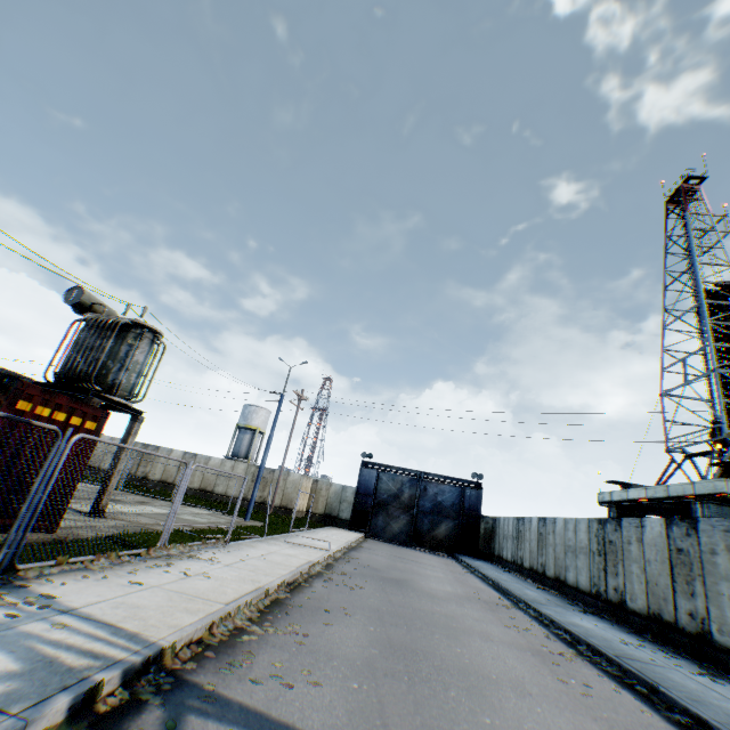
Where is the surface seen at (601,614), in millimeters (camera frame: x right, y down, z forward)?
(8744, 9207, 13484)

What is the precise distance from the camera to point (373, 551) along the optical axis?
21.0 meters

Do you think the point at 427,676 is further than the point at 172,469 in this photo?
No

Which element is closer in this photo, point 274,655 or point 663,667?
point 274,655

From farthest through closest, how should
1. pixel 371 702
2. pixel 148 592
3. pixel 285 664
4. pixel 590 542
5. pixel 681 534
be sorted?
1. pixel 590 542
2. pixel 681 534
3. pixel 148 592
4. pixel 285 664
5. pixel 371 702

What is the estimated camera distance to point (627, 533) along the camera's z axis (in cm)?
1292

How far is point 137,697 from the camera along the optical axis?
3.60 metres

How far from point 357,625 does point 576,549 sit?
1363 centimetres

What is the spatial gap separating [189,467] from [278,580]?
139 inches

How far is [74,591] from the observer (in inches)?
212

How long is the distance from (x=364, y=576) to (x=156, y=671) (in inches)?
379

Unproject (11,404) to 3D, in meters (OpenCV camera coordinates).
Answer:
(-7.10, 0.79, 7.34)

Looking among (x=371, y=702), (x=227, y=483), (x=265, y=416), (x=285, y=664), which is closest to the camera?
(x=371, y=702)

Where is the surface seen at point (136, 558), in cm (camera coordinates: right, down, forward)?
(-478, 404, 763)

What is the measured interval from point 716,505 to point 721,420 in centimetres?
711

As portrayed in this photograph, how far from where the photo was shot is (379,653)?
19.8 feet

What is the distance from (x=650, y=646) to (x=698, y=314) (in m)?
31.3

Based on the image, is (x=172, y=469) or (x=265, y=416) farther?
(x=265, y=416)

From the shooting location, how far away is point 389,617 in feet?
27.0

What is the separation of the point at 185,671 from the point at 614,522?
49.8 feet

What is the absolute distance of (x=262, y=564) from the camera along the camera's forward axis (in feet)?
33.2

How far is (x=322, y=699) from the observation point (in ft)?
14.0

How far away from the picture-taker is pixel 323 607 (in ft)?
26.1
